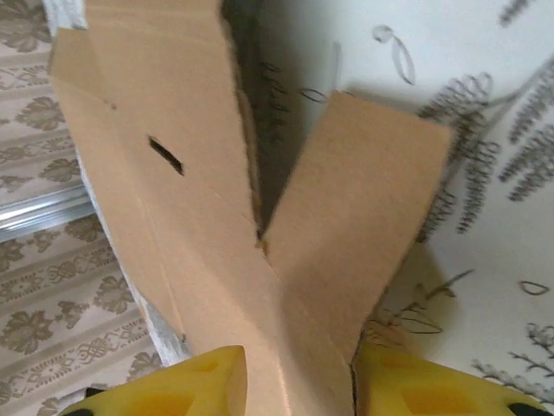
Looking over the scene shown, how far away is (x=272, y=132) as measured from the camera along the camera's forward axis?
0.371 feet

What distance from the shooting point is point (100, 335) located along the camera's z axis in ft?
2.115

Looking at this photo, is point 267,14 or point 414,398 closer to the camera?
point 414,398

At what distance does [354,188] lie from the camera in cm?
7.5

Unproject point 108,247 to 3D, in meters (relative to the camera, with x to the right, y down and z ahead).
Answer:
(-0.298, 0.070, 0.709)

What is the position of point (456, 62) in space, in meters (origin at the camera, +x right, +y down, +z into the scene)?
(0.028, -0.023, 0.061)

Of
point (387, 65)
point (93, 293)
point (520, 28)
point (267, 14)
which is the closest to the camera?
point (520, 28)

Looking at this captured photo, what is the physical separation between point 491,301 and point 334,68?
56mm

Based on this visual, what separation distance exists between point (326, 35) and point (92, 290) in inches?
27.23

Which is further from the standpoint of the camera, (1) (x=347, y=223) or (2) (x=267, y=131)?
(2) (x=267, y=131)

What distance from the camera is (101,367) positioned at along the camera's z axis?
62.5cm

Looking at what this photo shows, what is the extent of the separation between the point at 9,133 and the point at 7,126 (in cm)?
1.5

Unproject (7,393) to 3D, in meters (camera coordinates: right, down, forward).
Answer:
(-0.389, 0.267, 0.576)

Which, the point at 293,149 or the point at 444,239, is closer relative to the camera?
the point at 444,239

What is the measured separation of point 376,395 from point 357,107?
52 mm

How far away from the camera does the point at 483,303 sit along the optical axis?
7.1cm

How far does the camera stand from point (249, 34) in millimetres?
107

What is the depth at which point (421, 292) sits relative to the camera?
8.3 centimetres

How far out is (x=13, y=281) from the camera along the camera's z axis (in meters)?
0.642

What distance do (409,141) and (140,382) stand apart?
65 millimetres

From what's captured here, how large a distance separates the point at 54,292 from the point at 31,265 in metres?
0.058

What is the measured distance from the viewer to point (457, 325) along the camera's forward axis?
0.078 metres

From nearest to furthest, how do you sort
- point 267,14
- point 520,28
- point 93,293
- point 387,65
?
point 520,28
point 387,65
point 267,14
point 93,293
